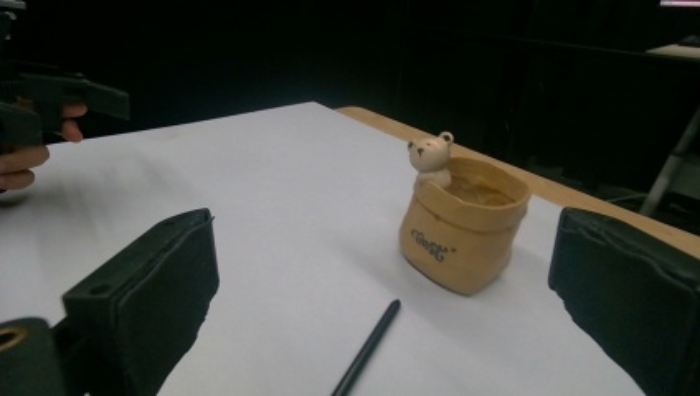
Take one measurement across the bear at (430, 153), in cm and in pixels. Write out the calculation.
Real span ≈ 2.9 cm
Edges: (430, 137), (430, 180)
Span in pixels = 180 - 137 = 43 px
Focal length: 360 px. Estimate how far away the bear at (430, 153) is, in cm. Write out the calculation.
Distance from the camera = focal length · real span / span in pixels = 360 · 2.9 / 43 = 24.3 cm
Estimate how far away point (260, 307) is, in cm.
24.4
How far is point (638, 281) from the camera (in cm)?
6.6
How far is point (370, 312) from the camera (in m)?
0.245
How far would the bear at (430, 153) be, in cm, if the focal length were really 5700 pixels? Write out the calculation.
Distance from the camera = focal length · real span / span in pixels = 5700 · 2.9 / 43 = 384.4 cm
